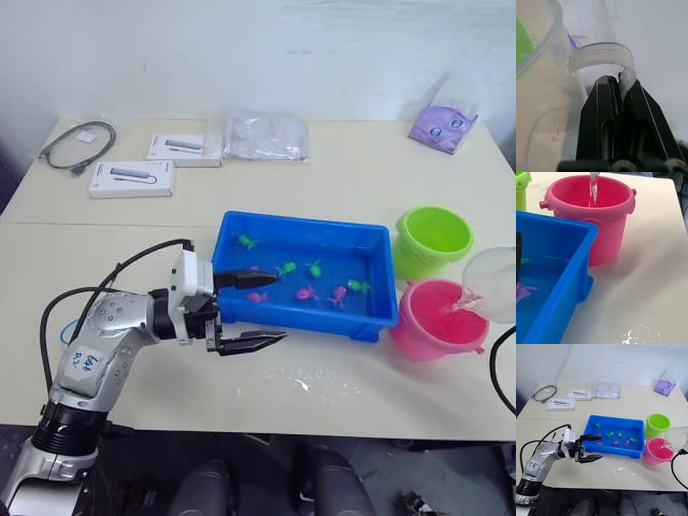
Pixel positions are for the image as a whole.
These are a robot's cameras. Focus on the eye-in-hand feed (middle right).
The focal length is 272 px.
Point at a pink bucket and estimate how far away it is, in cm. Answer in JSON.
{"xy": [593, 215], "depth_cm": 30.7}
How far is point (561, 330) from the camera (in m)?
0.257
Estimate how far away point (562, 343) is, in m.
0.259
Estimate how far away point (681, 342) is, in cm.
26.9
